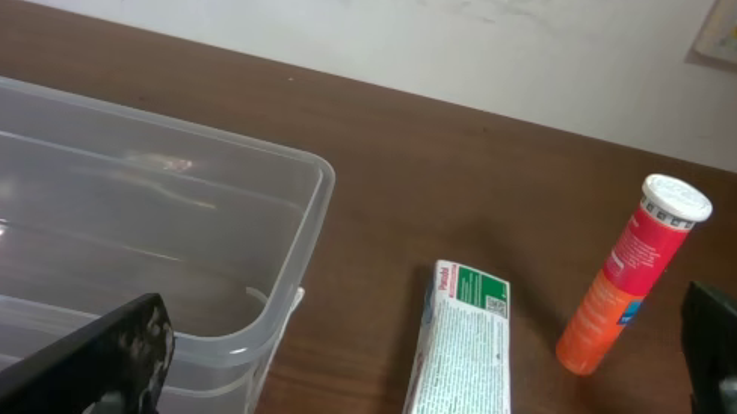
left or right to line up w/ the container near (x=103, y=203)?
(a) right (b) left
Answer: b
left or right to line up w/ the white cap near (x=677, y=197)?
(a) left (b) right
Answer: b
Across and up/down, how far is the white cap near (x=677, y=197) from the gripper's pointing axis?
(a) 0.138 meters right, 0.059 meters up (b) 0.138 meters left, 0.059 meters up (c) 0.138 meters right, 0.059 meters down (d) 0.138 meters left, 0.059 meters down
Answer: c
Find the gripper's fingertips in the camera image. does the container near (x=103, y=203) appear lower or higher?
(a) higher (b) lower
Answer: a
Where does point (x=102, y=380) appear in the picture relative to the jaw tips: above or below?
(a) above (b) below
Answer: b
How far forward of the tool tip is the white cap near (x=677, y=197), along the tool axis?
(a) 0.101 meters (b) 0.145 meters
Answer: b
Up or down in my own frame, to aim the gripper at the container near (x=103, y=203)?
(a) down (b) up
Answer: a
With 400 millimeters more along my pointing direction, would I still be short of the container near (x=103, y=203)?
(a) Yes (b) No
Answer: b
